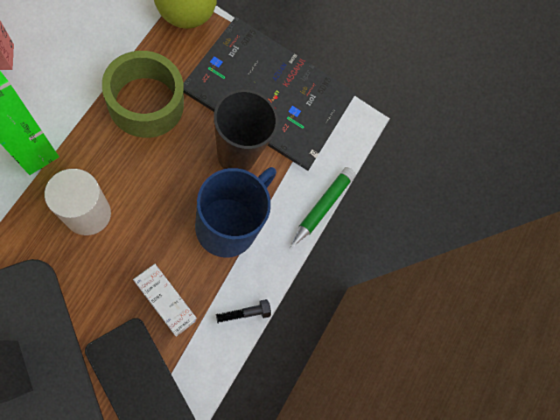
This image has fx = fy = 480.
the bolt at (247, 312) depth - 56 centimetres.
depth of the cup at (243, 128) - 61 centimetres.
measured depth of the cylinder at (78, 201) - 49 centimetres.
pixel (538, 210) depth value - 178 centimetres.
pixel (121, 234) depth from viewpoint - 58 centimetres.
